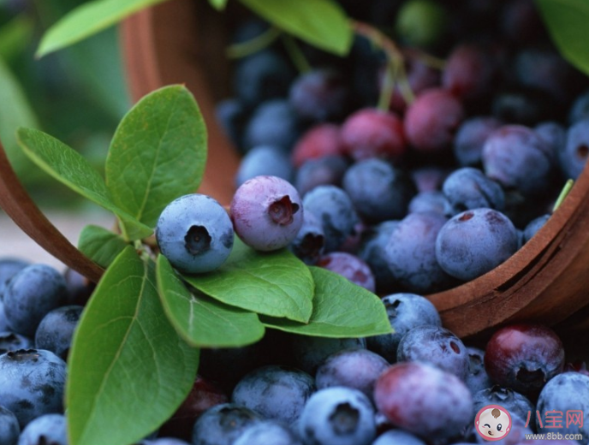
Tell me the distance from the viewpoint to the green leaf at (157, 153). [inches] 8.1 in
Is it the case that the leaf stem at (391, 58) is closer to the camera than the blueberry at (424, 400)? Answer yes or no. No
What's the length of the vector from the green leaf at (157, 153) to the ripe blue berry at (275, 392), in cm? 5.1 cm
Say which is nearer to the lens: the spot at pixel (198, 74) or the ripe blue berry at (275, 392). The ripe blue berry at (275, 392)
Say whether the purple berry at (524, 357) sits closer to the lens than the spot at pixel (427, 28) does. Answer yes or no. Yes
